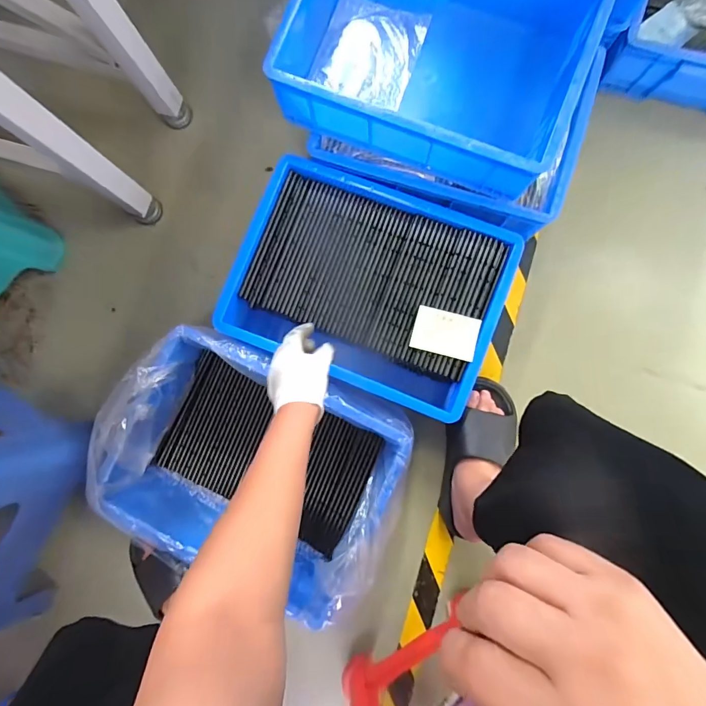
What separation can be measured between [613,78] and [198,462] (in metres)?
1.01

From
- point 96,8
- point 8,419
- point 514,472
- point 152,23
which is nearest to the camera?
point 514,472

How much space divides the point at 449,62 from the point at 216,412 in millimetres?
698

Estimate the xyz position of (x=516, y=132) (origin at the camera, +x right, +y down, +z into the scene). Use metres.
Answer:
(0.269, -0.364, 0.653)

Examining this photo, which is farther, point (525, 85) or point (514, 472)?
point (525, 85)

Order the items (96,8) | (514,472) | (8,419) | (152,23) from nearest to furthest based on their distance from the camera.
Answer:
1. (514,472)
2. (96,8)
3. (8,419)
4. (152,23)

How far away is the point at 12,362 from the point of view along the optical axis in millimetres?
770

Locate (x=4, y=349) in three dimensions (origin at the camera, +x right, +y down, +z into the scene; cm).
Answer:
(-65.0, -0.7, 75.4)

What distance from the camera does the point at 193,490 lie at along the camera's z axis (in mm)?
707

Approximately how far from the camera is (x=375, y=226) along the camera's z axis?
25.62 inches

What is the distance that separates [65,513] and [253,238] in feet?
2.31

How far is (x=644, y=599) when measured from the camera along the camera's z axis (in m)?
0.18

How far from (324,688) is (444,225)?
2.592ft

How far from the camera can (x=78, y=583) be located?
2.756 feet

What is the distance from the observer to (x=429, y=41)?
632 mm

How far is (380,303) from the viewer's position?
2.081 feet

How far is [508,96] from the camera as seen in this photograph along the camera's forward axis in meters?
0.64

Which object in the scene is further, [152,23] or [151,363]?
[152,23]

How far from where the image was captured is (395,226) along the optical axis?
64.2cm

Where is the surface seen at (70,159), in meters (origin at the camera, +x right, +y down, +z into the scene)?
(-0.396, -0.272, 0.559)

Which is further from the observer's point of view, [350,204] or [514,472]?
[350,204]

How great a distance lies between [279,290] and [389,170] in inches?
10.60

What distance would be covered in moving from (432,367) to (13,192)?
2.750 ft
